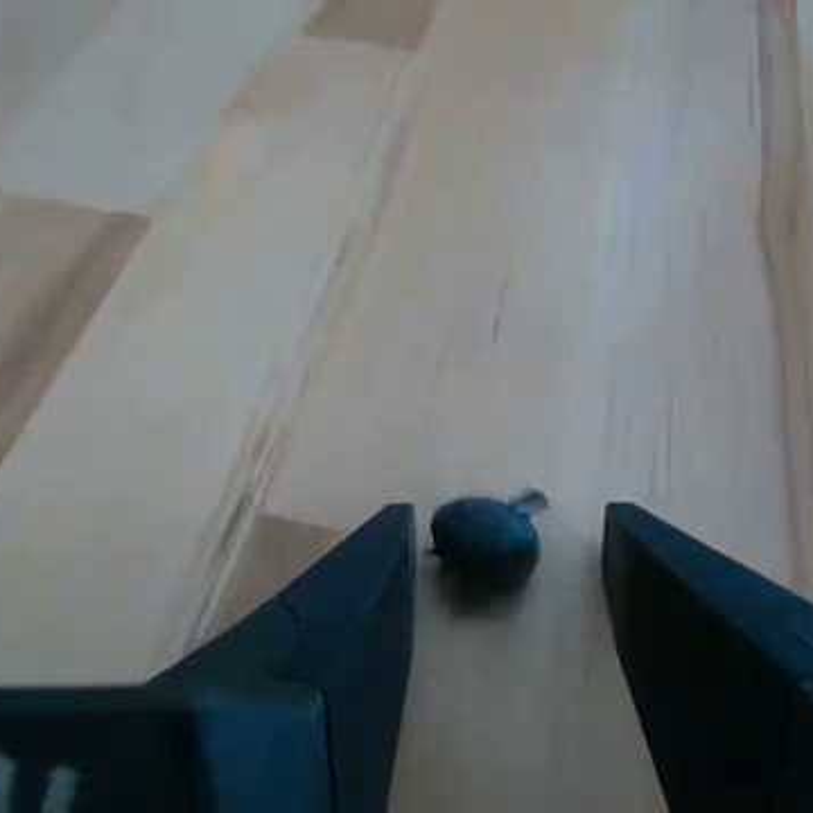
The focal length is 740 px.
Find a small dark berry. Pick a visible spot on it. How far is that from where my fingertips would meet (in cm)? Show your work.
Where the fingertips would meet: at (521, 534), depth ≈ 10.9 cm
Small dark berry: at (486, 538), depth ≈ 10.3 cm
Forward = object depth − fingertip depth = 10.3 − 10.9 = -0.6 cm
Right of the fingertips ≈ -0.5 cm
Down from the fingertips ≈ 0.0 cm
Total distance = √(forward² + right² + down²) = √((-0.6)² + (-0.5)² + 0.0²) = 0.8 cm
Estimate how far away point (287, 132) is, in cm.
16.4
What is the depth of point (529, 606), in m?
0.107
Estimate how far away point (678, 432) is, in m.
0.124
